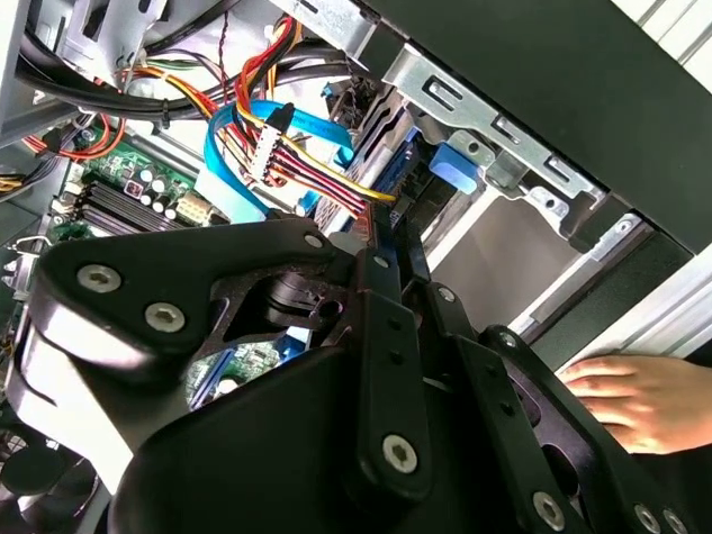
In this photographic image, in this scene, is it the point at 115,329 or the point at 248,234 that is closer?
the point at 115,329

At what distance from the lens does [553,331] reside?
0.17 metres

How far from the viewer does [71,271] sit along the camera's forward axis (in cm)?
6.9

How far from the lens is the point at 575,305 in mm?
164

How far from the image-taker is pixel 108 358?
0.07 meters

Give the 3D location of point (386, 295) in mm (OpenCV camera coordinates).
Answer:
(7, 7, 106)

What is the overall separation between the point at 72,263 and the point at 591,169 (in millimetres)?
139

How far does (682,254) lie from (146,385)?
0.550 feet

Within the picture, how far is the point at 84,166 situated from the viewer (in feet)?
0.98

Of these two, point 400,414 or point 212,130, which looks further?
point 212,130

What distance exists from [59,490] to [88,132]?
25.6 cm

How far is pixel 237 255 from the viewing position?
0.303 feet

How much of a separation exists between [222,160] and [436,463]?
0.326 feet

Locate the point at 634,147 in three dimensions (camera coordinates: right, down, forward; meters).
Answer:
(0.084, -0.036, 0.134)

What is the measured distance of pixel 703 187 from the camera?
14.0 centimetres

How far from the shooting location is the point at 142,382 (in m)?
0.07

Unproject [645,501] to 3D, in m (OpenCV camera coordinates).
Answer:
(0.054, 0.044, 0.083)

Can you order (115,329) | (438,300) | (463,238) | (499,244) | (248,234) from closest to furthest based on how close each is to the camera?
(115,329) → (248,234) → (438,300) → (499,244) → (463,238)

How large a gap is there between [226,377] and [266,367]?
0.04 metres

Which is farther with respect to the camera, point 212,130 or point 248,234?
point 212,130

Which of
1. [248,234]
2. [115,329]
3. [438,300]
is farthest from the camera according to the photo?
[438,300]

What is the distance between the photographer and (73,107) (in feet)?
0.84

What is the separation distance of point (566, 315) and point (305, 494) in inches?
5.33
